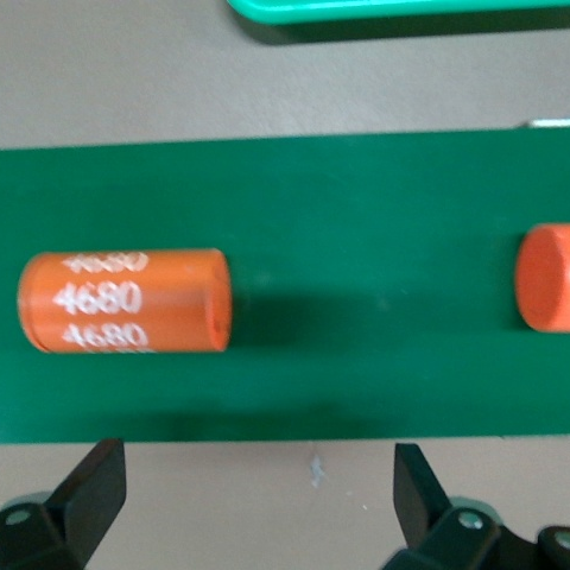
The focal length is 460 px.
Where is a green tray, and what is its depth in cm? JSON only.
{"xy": [371, 246], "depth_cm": 21.6}
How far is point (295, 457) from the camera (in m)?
0.31
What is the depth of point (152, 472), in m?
0.32
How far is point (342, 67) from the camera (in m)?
0.27
